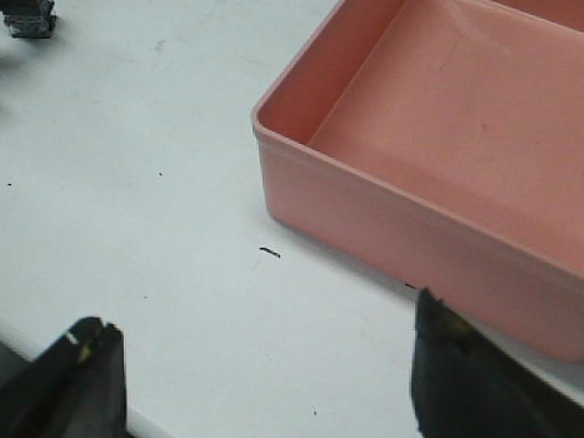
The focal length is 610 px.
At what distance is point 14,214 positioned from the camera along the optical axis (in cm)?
41.8

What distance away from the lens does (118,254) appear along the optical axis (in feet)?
1.339

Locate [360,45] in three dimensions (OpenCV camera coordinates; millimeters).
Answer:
(53, -135, 479)

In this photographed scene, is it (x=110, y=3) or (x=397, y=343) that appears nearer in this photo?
(x=397, y=343)

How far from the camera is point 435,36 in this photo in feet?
1.745

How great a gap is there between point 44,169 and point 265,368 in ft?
0.710

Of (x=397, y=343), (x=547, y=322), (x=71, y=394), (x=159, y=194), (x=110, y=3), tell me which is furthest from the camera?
(x=110, y=3)

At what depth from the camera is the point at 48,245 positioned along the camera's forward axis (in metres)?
0.407

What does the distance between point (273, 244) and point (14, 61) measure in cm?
27.1

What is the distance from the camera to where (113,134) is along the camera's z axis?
46.1 cm

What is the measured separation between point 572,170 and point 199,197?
0.272 metres

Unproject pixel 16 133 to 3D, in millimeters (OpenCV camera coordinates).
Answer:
(-209, -65, 455)

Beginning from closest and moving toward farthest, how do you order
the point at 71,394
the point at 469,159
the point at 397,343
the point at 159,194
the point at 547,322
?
the point at 71,394, the point at 547,322, the point at 397,343, the point at 159,194, the point at 469,159

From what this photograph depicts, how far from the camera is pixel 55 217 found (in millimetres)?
419

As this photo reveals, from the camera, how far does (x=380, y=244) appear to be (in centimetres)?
38.1

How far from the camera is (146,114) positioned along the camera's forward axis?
18.64 inches

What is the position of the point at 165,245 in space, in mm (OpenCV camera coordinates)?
(-86, 18, 414)

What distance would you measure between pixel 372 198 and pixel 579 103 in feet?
0.839

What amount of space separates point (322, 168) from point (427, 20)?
0.267 meters

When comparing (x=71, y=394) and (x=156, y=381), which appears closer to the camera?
(x=71, y=394)

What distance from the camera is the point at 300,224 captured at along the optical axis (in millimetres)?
415

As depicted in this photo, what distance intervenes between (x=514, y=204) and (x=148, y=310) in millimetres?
263

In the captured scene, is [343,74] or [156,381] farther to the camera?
[343,74]
